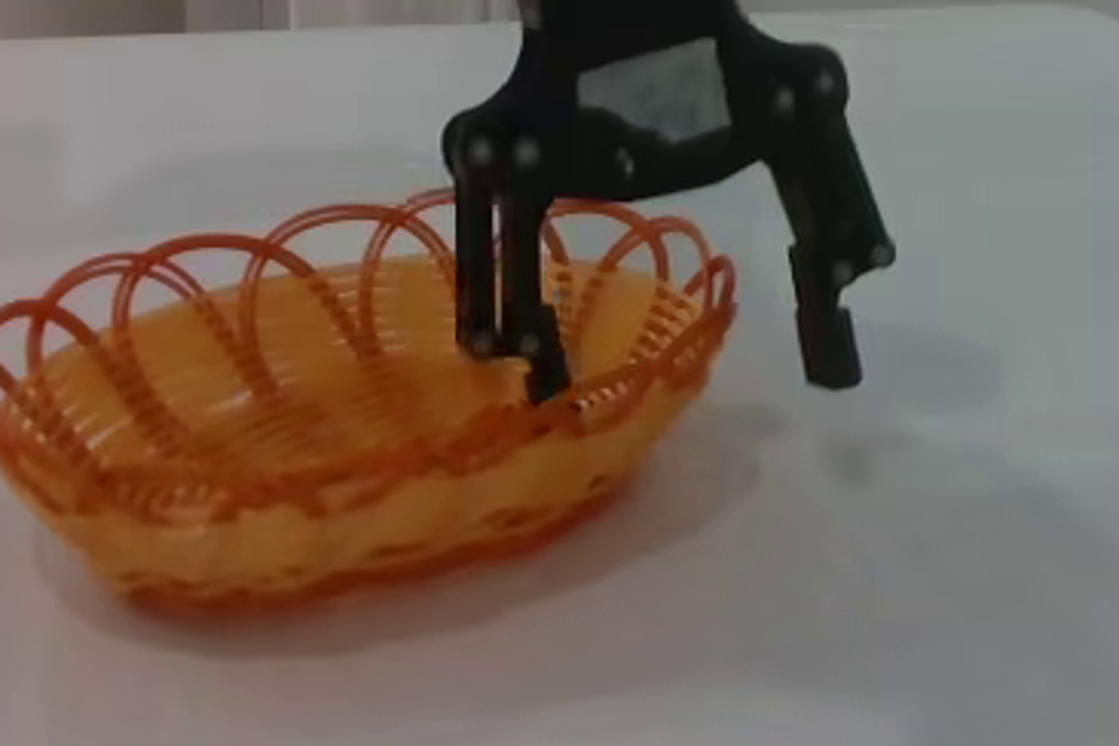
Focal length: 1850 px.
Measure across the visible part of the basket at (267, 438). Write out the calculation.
True span: about 15.3 cm
Opposite edges: (4, 473), (731, 318)
Span in the image = sqrt((731 - 4)^2 + (473 - 318)^2) = 743 px
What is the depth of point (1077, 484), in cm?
45.0
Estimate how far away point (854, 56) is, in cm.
80.5
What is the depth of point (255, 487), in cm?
35.0
